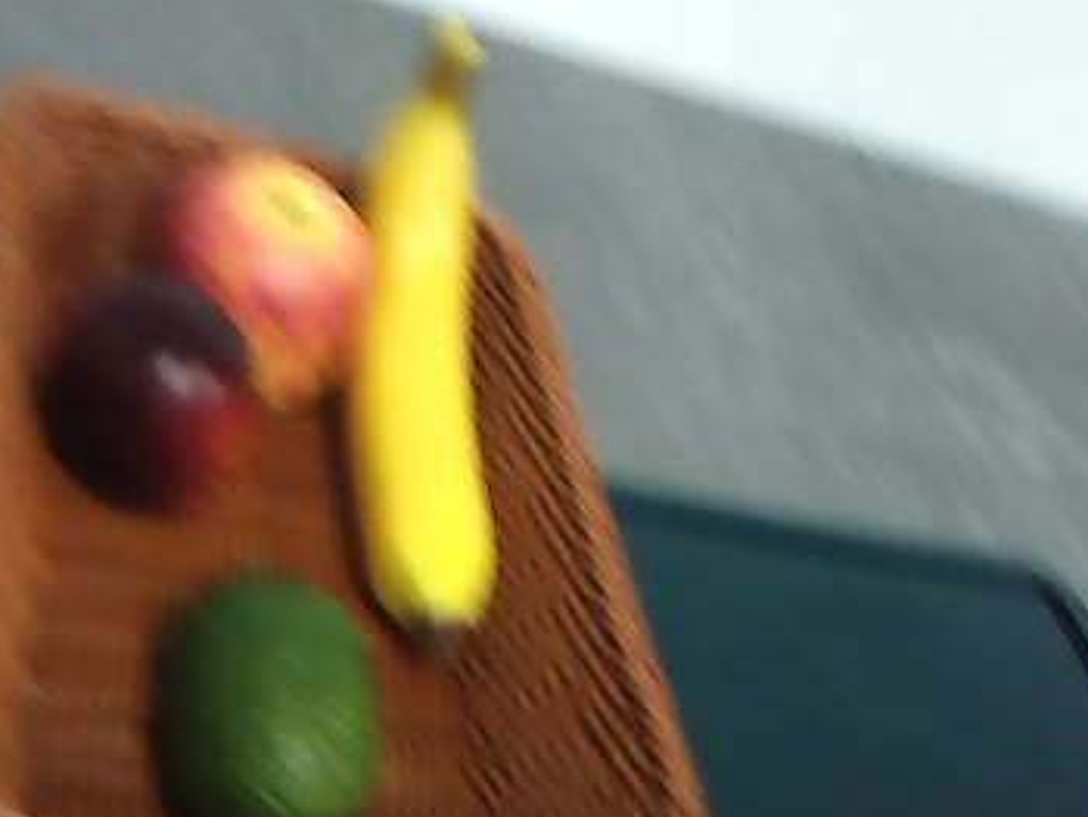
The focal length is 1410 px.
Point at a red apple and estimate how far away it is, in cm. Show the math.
Pixel: (268, 259)
Opposite edges: (212, 165), (348, 354)
Apparent size = √((348 − 212)² + (354 − 165)²) = 233 px
Physical size ≈ 7.2 cm
Depth = focal length × physical size / apparent size = 1410 × 7.2 / 233 = 43.6 cm
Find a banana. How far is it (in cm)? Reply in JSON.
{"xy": [421, 340], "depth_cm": 45.0}
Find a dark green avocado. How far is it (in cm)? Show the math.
Pixel: (268, 712)
Opposite edges: (153, 709), (377, 709)
Apparent size = 377 − 153 = 224 px
Physical size ≈ 5.6 cm
Depth = focal length × physical size / apparent size = 1410 × 5.6 / 224 = 35.2 cm
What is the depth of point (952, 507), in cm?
62.4
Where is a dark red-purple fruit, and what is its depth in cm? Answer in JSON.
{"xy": [144, 389], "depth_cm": 38.3}
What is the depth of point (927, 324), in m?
0.730
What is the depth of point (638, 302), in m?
0.631
